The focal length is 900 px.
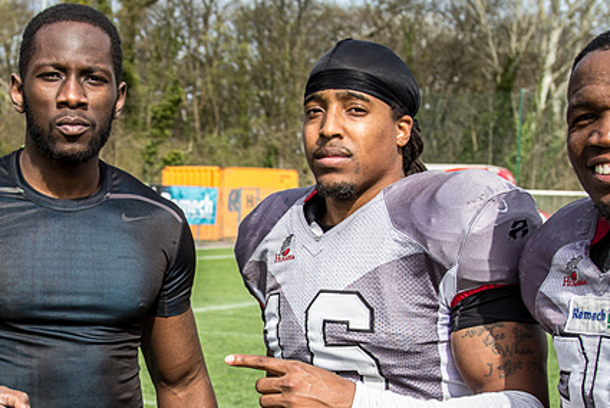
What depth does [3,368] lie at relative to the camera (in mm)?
2295

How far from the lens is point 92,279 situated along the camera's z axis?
2361 millimetres

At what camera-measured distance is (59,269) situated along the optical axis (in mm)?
2337

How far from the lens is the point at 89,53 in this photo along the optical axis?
2479 mm

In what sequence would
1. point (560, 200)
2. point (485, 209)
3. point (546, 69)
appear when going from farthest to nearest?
point (546, 69), point (560, 200), point (485, 209)

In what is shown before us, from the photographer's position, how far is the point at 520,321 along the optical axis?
7.04 feet

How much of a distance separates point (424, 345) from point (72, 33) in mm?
1268

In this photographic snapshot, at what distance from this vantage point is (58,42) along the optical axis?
8.09 feet

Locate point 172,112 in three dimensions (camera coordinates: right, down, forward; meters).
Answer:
(-5.18, -3.56, 35.27)

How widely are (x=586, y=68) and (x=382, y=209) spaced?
25.9 inches

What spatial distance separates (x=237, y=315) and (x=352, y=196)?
10.6 metres

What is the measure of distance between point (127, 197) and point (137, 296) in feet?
1.01

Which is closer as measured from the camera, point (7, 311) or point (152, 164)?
point (7, 311)

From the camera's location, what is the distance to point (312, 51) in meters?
38.3

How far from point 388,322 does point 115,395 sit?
0.76 meters

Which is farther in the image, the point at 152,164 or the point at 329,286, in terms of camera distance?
the point at 152,164

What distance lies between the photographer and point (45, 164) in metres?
2.46

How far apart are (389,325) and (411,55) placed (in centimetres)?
3608

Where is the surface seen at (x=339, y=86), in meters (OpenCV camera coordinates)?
(0.09, -0.31, 2.47)

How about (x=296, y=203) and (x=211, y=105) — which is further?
(x=211, y=105)

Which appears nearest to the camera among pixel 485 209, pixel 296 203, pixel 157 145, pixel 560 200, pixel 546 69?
pixel 485 209

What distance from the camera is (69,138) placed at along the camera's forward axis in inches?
95.2

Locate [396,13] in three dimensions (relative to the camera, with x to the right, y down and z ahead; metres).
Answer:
(3.78, -7.89, 38.58)
